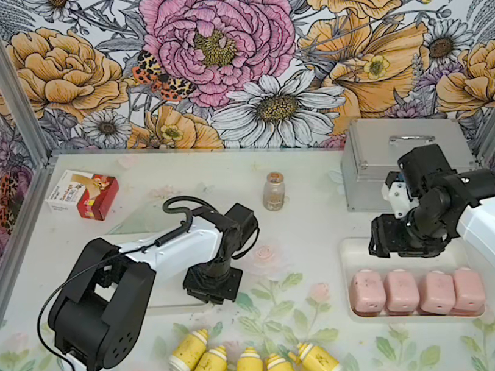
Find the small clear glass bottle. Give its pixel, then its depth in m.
(274, 184), 1.055 m
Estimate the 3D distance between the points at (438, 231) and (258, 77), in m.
0.596
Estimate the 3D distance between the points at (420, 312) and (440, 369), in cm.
10.7
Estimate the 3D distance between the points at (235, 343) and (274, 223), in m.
0.310
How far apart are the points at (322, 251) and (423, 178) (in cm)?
42.6
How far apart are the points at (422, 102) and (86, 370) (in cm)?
99.0
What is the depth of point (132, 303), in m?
0.517
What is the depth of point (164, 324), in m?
0.932
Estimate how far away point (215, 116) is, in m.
1.190
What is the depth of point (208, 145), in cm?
127.1
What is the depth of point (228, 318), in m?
0.940
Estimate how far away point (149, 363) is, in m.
0.879
